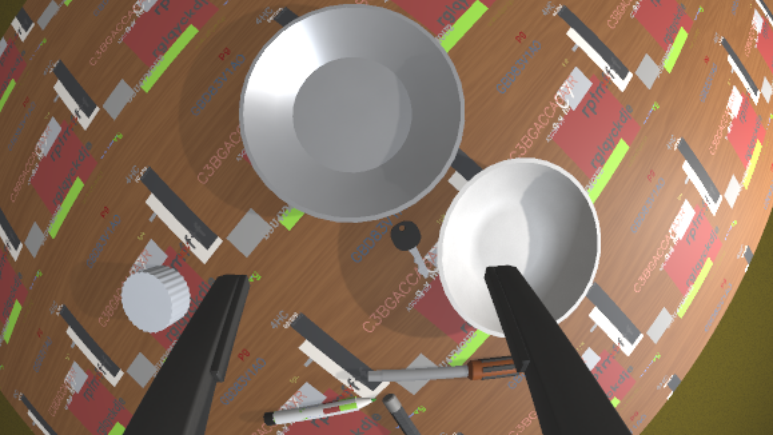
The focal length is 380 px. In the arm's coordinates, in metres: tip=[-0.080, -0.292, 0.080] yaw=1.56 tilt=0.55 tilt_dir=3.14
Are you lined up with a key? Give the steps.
Key: pixel (409, 242)
Going straight down, the gripper lands at: (366, 228)
Gap right in the image ≈ 0.028 m
Gap up in the image ≈ -0.011 m
Image right, in the arm's axes = (cos(yaw), sin(yaw)) = (cos(1.56), sin(1.56)) = (0.011, 1.000)
Image up, in the arm's axes = (-sin(yaw), cos(yaw)) = (-1.000, 0.011)
Move = gap right * image right + gap up * image up = 0.028 * (0.011, 1.000) + (-0.011) * (-1.000, 0.011) = (0.011, 0.028) m
Target = tip + move = (-0.080, -0.292) + (0.011, 0.028) = (-0.069, -0.264) m
Distance to move = sqrt(0.011^2 + 0.028^2) = 0.030 m
Lined up (within 0.02 m)? 0.030 >= 0.02, so no
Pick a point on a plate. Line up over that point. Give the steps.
Plate: pixel (351, 112)
Going straight down, the gripper lands at: (366, 228)
Gap right in the image ≈ -0.007 m
Gap up in the image ≈ 0.079 m
Image right, in the arm's axes = (cos(yaw), sin(yaw)) = (cos(1.56), sin(1.56)) = (0.011, 1.000)
Image up, in the arm's axes = (-sin(yaw), cos(yaw)) = (-1.000, 0.011)
Move = gap right * image right + gap up * image up = -0.007 * (0.011, 1.000) + 0.079 * (-1.000, 0.011) = (-0.079, -0.006) m
Target = tip + move = (-0.080, -0.292) + (-0.079, -0.006) = (-0.159, -0.298) m
Distance to move = sqrt((-0.079)^2 + (-0.006)^2) = 0.079 m
Lined up already (within 0.02 m)? 0.079 >= 0.02, so no
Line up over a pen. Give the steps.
Pen: pixel (317, 411)
Going straight down, the gripper lands at: (366, 228)
Gap right in the image ≈ -0.041 m
Gap up in the image ≈ -0.134 m
Image right, in the arm's axes = (cos(yaw), sin(yaw)) = (cos(1.56), sin(1.56)) = (0.011, 1.000)
Image up, in the arm's axes = (-sin(yaw), cos(yaw)) = (-1.000, 0.011)
Move = gap right * image right + gap up * image up = -0.041 * (0.011, 1.000) + (-0.134) * (-1.000, 0.011) = (0.134, -0.042) m
Target = tip + move = (-0.080, -0.292) + (0.134, -0.042) = (0.054, -0.334) m
Distance to move = sqrt(0.134^2 + (-0.042)^2) = 0.140 m
Lined up already (within 0.02 m)? 0.140 >= 0.02, so no
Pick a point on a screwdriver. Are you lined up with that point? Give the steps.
Screwdriver: pixel (470, 370)
Going straight down, the gripper lands at: (366, 228)
Gap right in the image ≈ 0.070 m
Gap up in the image ≈ -0.104 m
Image right, in the arm's axes = (cos(yaw), sin(yaw)) = (cos(1.56), sin(1.56)) = (0.011, 1.000)
Image up, in the arm's axes = (-sin(yaw), cos(yaw)) = (-1.000, 0.011)
Move = gap right * image right + gap up * image up = 0.070 * (0.011, 1.000) + (-0.104) * (-1.000, 0.011) = (0.105, 0.069) m
Target = tip + move = (-0.080, -0.292) + (0.105, 0.069) = (0.025, -0.223) m
Distance to move = sqrt(0.105^2 + 0.069^2) = 0.126 m
Lined up (within 0.02 m)? 0.126 >= 0.02, so no
